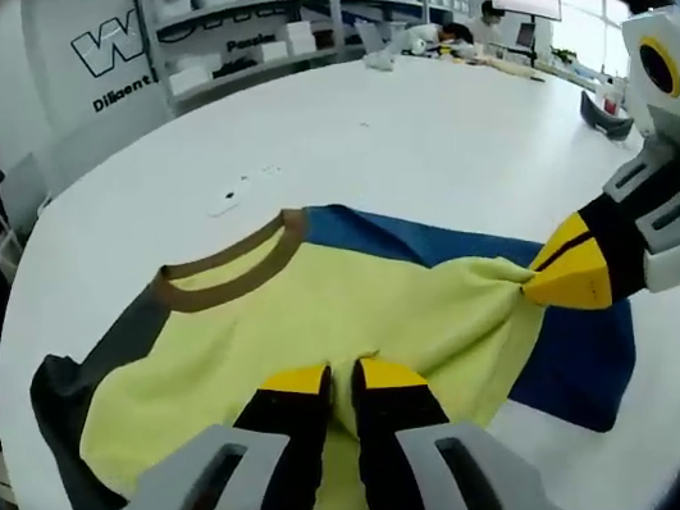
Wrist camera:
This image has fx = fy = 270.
Question: How far away from the viewer does the white table near (428, 153) sit?
[A] 304 millimetres
[B] 158 millimetres
Answer: A

Question: Say which is nearer to the lens: the brown collar near (237, 269) or the surface at (252, 327).
[A] the surface at (252, 327)
[B] the brown collar near (237, 269)
Answer: A

Question: Estimate the camera's range to the grey sleeve near (121, 344).
[A] 109 millimetres
[B] 158 millimetres
Answer: B

Question: Can you measure the yellow garment near (338, 318) to the grey sleeve near (121, 344)?
[A] 338 millimetres
[B] 1206 millimetres
[C] 638 millimetres
[D] 179 millimetres
Answer: D

Question: The surface at (538, 381): more than 200 millimetres from the lens or not?
[A] Yes
[B] No
Answer: B

Question: What is the depth value of the yellow garment near (338, 318)?
[A] 165 millimetres
[B] 235 millimetres
[C] 332 millimetres
Answer: A

Question: I'm wondering how far the white table near (428, 153) is from the surface at (538, 381).
[A] 274 millimetres
[B] 174 millimetres
Answer: A

